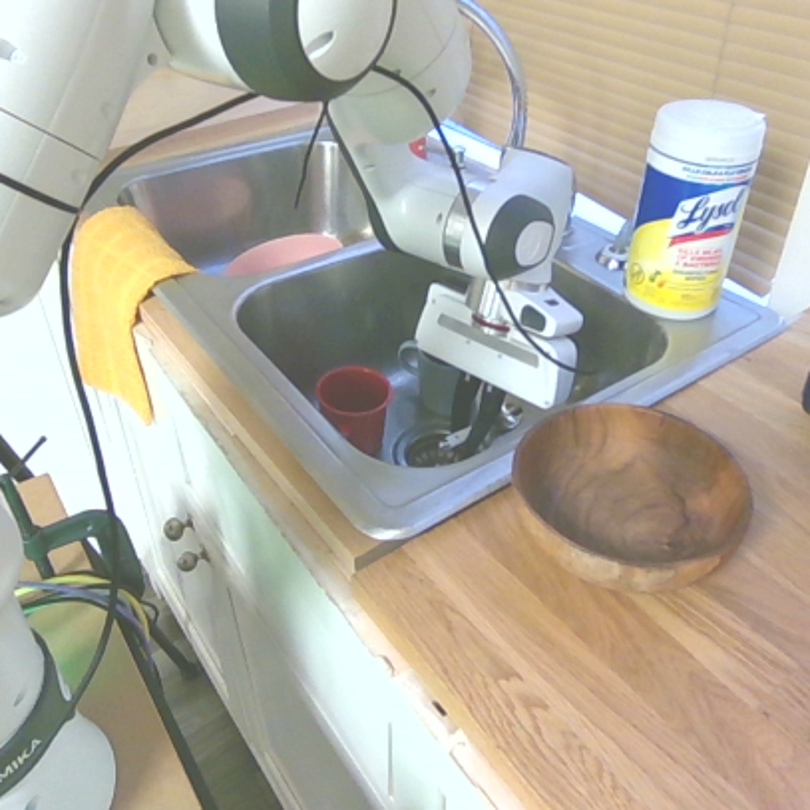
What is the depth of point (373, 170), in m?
0.717
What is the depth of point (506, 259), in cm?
73.2
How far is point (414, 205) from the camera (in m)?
0.759
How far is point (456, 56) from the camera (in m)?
0.537
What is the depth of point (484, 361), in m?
0.878
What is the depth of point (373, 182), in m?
0.734
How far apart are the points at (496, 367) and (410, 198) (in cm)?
21.8
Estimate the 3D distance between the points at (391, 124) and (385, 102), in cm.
2.5
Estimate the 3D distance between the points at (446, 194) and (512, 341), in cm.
19.0
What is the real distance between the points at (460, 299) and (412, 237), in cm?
14.4
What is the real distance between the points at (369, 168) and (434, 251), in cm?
10.6
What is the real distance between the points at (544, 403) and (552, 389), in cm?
2.0
